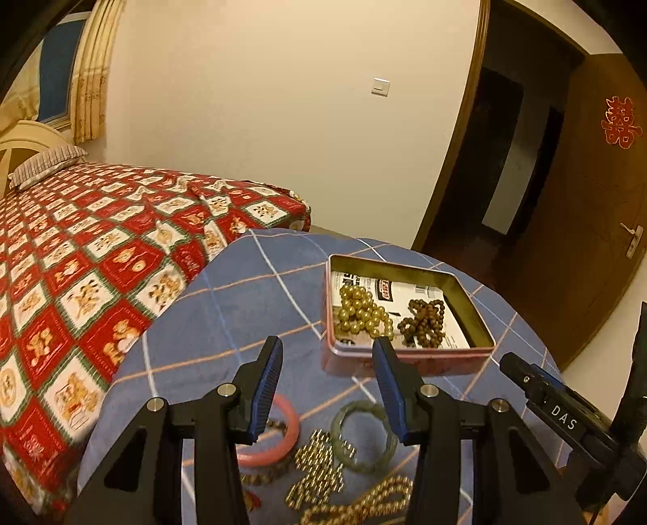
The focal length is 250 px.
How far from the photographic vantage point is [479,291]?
389 millimetres

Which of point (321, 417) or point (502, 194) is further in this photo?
point (502, 194)

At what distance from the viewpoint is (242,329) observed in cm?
24.8

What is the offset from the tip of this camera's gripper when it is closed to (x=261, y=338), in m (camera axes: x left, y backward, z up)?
(0.066, -0.115, -0.027)

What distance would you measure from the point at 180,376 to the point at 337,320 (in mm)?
182

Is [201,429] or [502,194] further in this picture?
[502,194]

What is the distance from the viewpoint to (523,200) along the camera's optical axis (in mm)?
2318

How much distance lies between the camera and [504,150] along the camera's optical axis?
6.832ft

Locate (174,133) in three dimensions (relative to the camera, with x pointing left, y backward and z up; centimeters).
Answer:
(113.6, -137.1, 108.9)

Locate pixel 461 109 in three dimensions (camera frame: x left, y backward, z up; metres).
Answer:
(-0.716, -0.945, 0.893)

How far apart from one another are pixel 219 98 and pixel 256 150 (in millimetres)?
484

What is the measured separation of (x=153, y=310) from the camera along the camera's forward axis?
0.247 metres

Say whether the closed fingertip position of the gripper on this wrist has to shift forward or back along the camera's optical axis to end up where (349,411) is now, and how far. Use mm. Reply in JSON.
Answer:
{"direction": "forward", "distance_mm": 70}

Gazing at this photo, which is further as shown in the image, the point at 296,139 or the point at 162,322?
the point at 296,139

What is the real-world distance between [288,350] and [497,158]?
3.198 metres

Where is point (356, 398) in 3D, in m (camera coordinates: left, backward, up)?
(-0.029, -0.213, -0.113)

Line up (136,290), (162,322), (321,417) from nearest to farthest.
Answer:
(321,417), (162,322), (136,290)

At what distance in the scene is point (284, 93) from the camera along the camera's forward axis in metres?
1.130

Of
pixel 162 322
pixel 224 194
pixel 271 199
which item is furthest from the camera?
pixel 271 199

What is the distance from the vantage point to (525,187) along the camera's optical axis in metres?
2.219

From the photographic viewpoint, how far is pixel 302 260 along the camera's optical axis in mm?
364

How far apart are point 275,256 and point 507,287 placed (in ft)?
5.818

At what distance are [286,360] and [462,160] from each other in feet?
9.907

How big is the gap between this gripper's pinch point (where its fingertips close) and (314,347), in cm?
13.1

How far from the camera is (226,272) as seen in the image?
0.994 ft

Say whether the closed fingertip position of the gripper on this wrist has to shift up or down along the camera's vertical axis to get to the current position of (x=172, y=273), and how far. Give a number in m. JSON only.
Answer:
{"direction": "up", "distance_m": 0.042}

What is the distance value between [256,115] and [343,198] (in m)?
0.758
